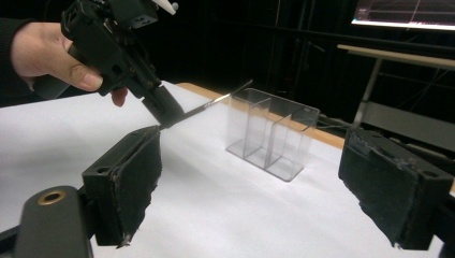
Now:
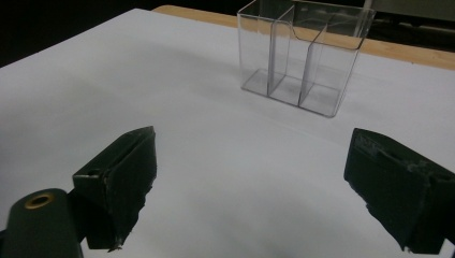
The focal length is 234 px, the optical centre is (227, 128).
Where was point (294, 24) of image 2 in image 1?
[270, 110]
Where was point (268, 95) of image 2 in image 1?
[244, 157]
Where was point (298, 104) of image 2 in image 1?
[264, 168]
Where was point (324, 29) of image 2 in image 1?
[288, 117]
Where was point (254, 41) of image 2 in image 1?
[239, 116]
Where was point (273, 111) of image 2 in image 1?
[245, 170]
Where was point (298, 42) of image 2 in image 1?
[268, 122]
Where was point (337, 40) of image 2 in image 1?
[297, 126]
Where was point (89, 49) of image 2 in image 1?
hidden
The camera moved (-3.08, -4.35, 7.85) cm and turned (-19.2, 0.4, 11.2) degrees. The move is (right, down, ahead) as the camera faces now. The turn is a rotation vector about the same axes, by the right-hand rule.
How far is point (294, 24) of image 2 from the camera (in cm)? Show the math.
Same point in image 1: (270, 110)
Lens distortion: small
Without the rotation = (270, 110) rotated by (19.2, -0.4, -11.2) degrees = (259, 17)
Disparity in x = 259 - 294 = -35 px
Pixels from centre = 259 - 227 = 32 px
Depth = (focal length × move right - pixels from centre × move ahead) / disparity = (234 × (-3.08) - 32 × 7.85) / (-35) = (-720.72 - 251.2) / (-35) = -971.92 / (-35) = 27.8 cm
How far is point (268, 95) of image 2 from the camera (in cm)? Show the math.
Same point in image 1: (244, 157)
Lens distortion: small
Without the rotation = (244, 157) rotated by (19.2, -0.4, -11.2) degrees = (240, 74)
Disparity in x = 240 - 268 = -28 px
Pixels from centre = 240 - 227 = 13 px
Depth = (focal length × move right - pixels from centre × move ahead) / disparity = (234 × (-3.08) - 13 × 7.85) / (-28) = (-720.72 - 102.05) / (-28) = -822.77 / (-28) = 29.4 cm
